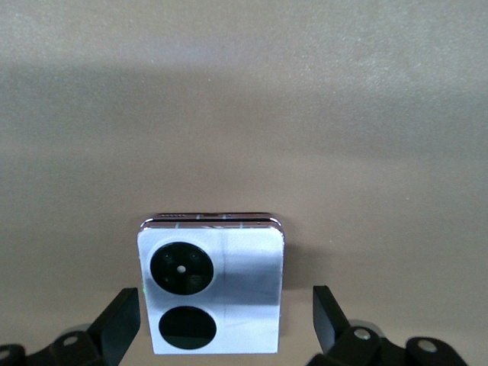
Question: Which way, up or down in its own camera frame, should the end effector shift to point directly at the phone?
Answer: Direction: up.

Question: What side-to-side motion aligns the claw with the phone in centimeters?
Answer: My estimate is 0.6 centimeters to the left.

